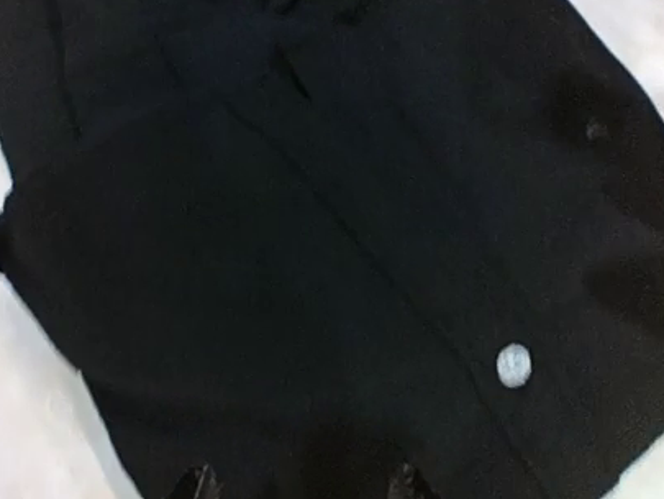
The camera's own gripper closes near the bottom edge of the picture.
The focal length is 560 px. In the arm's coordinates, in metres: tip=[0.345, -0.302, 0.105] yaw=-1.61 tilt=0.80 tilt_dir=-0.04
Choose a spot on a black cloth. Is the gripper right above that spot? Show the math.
Black cloth: pixel (328, 156)
Going straight down, the gripper lands at: (302, 458)
Error right in the picture ≈ 0.009 m
Error up in the picture ≈ 0.105 m
Picture right, in the arm's axes = (cos(yaw), sin(yaw)) = (cos(-1.61), sin(-1.61)) = (-0.039, -0.999)
Picture up, in the arm's axes = (-sin(yaw), cos(yaw)) = (0.999, -0.039)
Move = error right × picture right + error up × picture up = 0.009 × (-0.039, -0.999) + 0.105 × (0.999, -0.039) = (0.105, -0.013) m
New position = tip + move = (0.345, -0.302) + (0.105, -0.013) = (0.450, -0.315) m
Distance to move = √(0.105² + (-0.013)²) = 0.106 m
Lined up (within 0.02 m)? 0.106 ≥ 0.02, so no
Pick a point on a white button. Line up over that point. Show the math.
White button: pixel (513, 358)
Going straight down, the gripper lands at: (302, 458)
Error right in the picture ≈ 0.072 m
Error up in the picture ≈ 0.032 m
Picture right, in the arm's axes = (cos(yaw), sin(yaw)) = (cos(-1.61), sin(-1.61)) = (-0.039, -0.999)
Picture up, in the arm's axes = (-sin(yaw), cos(yaw)) = (0.999, -0.039)
Move = error right × picture right + error up × picture up = 0.072 × (-0.039, -0.999) + 0.032 × (0.999, -0.039) = (0.029, -0.073) m
New position = tip + move = (0.345, -0.302) + (0.029, -0.073) = (0.374, -0.375) m
Distance to move = √(0.029² + (-0.073)²) = 0.079 m
Lined up already (within 0.02 m)? 0.079 ≥ 0.02, so no
